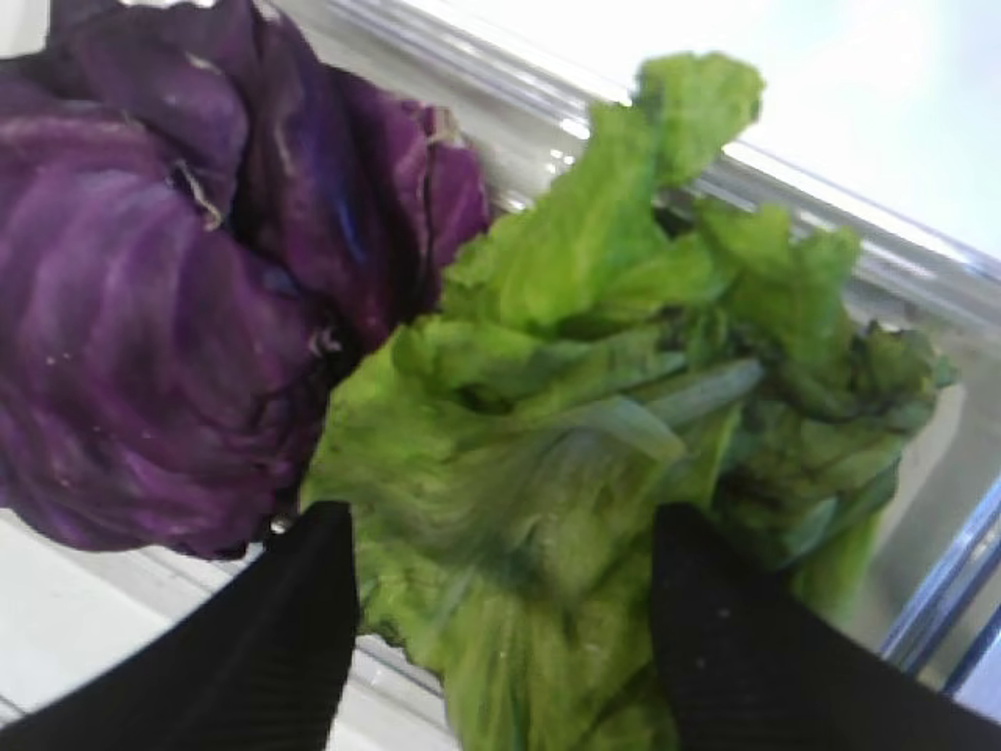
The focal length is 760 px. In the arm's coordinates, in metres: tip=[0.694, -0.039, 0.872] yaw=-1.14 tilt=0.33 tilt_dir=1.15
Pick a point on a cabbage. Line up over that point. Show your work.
Cabbage: at (157, 312)
Going straight down, the gripper lands at: (518, 535)
Gap right in the image: about -0.056 m
Gap up in the image: about 0.039 m
Image right, in the arm's axes = (cos(yaw), sin(yaw)) = (cos(-1.14), sin(-1.14)) = (0.418, -0.909)
Image up, in the arm's axes = (-sin(yaw), cos(yaw)) = (0.909, 0.418)
Move = gap right * image right + gap up * image up = -0.056 * (0.418, -0.909) + 0.039 * (0.909, 0.418) = (0.012, 0.067) m
Target = tip + move = (0.694, -0.039) + (0.012, 0.067) = (0.706, 0.028) m
Length of the move = sqrt(0.012^2 + 0.067^2) = 0.068 m
Lined up to begin with (within 0.02 m)? 0.068 >= 0.02, so no
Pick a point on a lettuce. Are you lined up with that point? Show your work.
Lettuce: at (609, 409)
Going straight down, the gripper lands at: (518, 535)
Gap right in the image: about 0.017 m
Gap up in the image: about 0.026 m
Image right, in the arm's axes = (cos(yaw), sin(yaw)) = (cos(-1.14), sin(-1.14)) = (0.418, -0.909)
Image up, in the arm's axes = (-sin(yaw), cos(yaw)) = (0.909, 0.418)
Move = gap right * image right + gap up * image up = 0.017 * (0.418, -0.909) + 0.026 * (0.909, 0.418) = (0.031, -0.005) m
Target = tip + move = (0.694, -0.039) + (0.031, -0.005) = (0.725, -0.044) m
Length of the move = sqrt(0.031^2 + (-0.005)^2) = 0.031 m
Lined up (within 0.02 m)? 0.031 >= 0.02, so no
